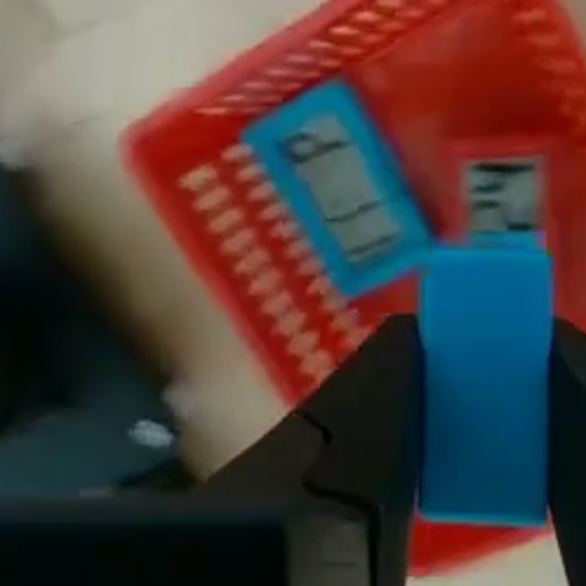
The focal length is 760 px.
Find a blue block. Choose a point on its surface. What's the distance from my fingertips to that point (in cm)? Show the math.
Where the fingertips would meet: at (472, 350), depth ≈ 11.0 cm
Blue block: at (485, 281), depth ≈ 9.3 cm
Ahead = object depth − fingertip depth = 9.3 − 11.0 = -1.7 cm
Right of the fingertips ≈ 0.0 cm
Down from the fingertips ≈ -1.1 cm
Total distance = √(ahead² + right² + down²) = √((-1.7)² + 0.0² + (-1.1)²) = 2.0 cm
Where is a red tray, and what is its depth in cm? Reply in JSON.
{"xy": [445, 36], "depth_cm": 22.7}
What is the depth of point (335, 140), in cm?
22.9
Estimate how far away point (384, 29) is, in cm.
21.0
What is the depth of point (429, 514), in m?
0.09
